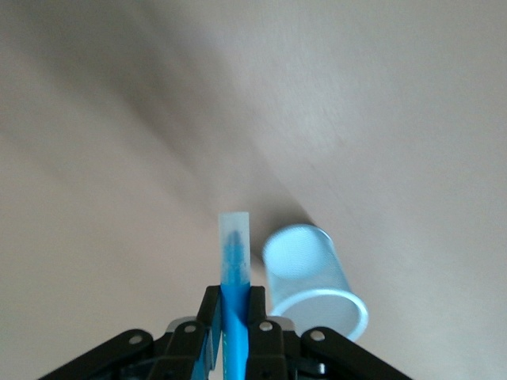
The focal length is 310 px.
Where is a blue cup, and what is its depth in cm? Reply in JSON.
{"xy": [310, 293], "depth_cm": 25.1}
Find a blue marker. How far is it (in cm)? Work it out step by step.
Location: (233, 223)
Opposite edges: (222, 296), (249, 295)
Apparent size = √((249 - 222)² + (296 - 295)²) = 27 px
Physical size ≈ 1.3 cm
Depth = focal length · physical size / apparent size = 310 · 1.3 / 27 = 14.9 cm
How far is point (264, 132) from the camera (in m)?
0.28
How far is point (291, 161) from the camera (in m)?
0.29
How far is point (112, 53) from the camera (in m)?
0.23
